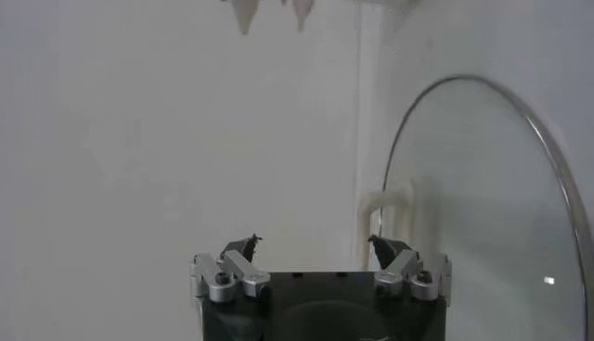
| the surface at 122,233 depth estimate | 21.7 inches |
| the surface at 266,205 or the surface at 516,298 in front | the surface at 516,298 |
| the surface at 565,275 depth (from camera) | 5.9 inches |
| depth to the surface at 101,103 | 21.5 inches |
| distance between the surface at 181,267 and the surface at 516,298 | 21.0 inches |
